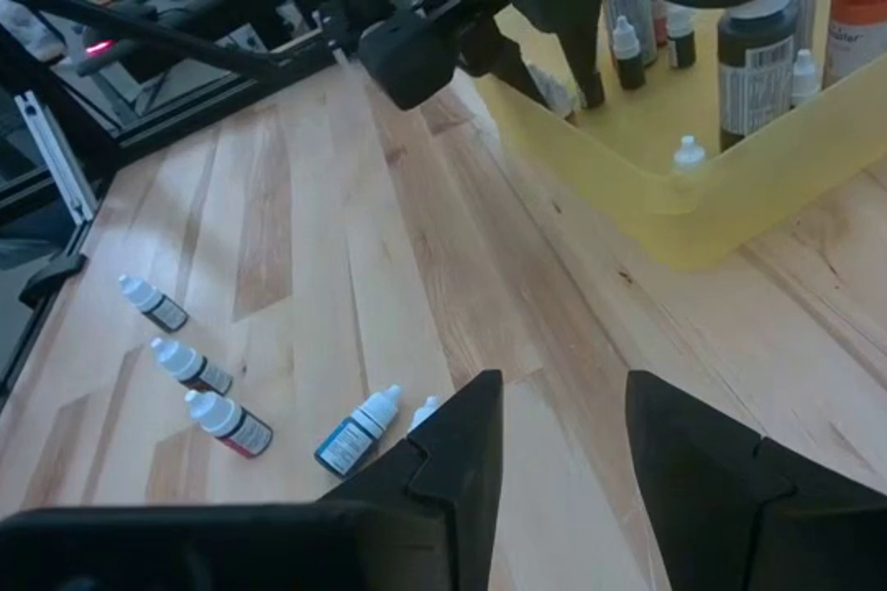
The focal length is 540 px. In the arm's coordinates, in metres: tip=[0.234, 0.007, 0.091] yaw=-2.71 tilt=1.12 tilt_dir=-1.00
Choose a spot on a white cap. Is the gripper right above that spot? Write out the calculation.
White cap: pixel (623, 35)
Spot straight below the gripper: (635, 555)
Error right in the image ≈ 0.045 m (measured in the arm's xy plane; from this camera angle, the point appears left of the landing spot)
Error up in the image ≈ 0.317 m
Image right, in the arm's axes = (cos(yaw), sin(yaw)) = (cos(-2.71), sin(-2.71)) = (-0.908, -0.418)
Image up, in the arm's axes = (-sin(yaw), cos(yaw)) = (0.418, -0.908)
Move = error right × image right + error up × image up = 0.045 × (-0.908, -0.418) + 0.317 × (0.418, -0.908) = (0.092, -0.307) m
Goal = tip + move = (0.234, 0.007) + (0.092, -0.307) = (0.326, -0.300) m
Distance to move = √(0.092² + (-0.307)²) = 0.320 m
Lined up (within 0.02 m)? 0.320 ≥ 0.02, so no
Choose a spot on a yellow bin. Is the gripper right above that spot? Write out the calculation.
Yellow bin: pixel (693, 214)
Spot straight below the gripper: (635, 555)
Error right in the image ≈ 0.049 m
Error up in the image ≈ 0.123 m
Image right, in the arm's axes = (cos(yaw), sin(yaw)) = (cos(-2.71), sin(-2.71)) = (-0.908, -0.418)
Image up, in the arm's axes = (-sin(yaw), cos(yaw)) = (0.418, -0.908)
Move = error right × image right + error up × image up = 0.049 × (-0.908, -0.418) + 0.123 × (0.418, -0.908) = (0.007, -0.132) m
Goal = tip + move = (0.234, 0.007) + (0.007, -0.132) = (0.241, -0.125) m
Distance to move = √(0.007² + (-0.132)²) = 0.132 m
Lined up (within 0.02 m)? 0.132 ≥ 0.02, so no
